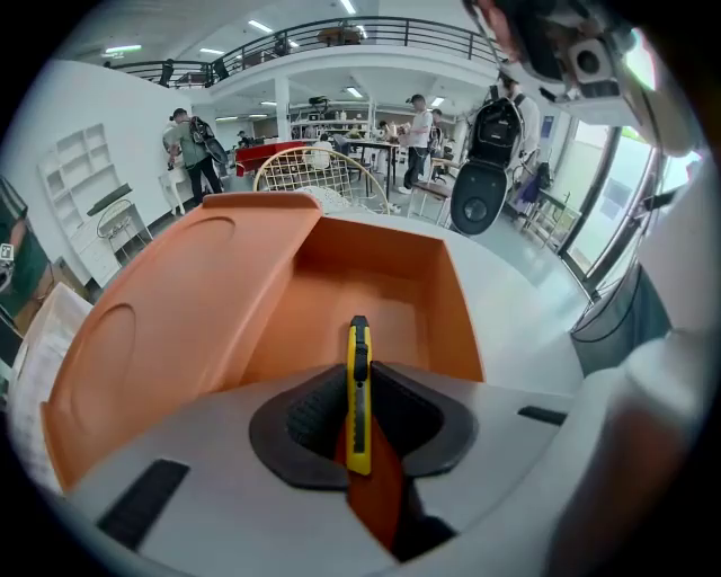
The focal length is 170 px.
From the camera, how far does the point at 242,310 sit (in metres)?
0.067

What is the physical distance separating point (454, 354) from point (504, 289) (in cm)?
16.9

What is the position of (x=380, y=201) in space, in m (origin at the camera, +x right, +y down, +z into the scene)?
(0.292, -1.110, 2.150)

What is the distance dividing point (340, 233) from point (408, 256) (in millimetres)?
66

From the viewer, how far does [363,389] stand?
96 mm

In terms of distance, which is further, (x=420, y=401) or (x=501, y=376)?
(x=501, y=376)

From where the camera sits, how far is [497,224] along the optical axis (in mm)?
2172

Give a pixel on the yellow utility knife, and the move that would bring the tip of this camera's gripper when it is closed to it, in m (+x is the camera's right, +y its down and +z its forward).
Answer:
[358, 378], offset (-0.008, 0.007, -0.011)

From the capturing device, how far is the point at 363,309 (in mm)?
144

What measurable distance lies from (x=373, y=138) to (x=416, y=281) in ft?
13.670

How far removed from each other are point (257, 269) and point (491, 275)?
0.872 ft

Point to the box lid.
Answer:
[192,316]

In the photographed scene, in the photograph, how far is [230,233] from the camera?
0.104 metres

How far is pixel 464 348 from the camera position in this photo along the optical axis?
0.265ft

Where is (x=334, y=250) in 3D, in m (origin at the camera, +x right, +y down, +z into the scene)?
(-0.025, -0.033, 0.167)

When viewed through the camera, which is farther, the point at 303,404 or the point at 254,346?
the point at 254,346

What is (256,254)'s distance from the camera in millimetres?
91

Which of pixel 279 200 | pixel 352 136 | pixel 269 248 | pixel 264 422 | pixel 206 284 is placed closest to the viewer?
pixel 264 422

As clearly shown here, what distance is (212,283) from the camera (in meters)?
0.074

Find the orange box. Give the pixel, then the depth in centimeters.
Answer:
(459,321), 9.3 centimeters
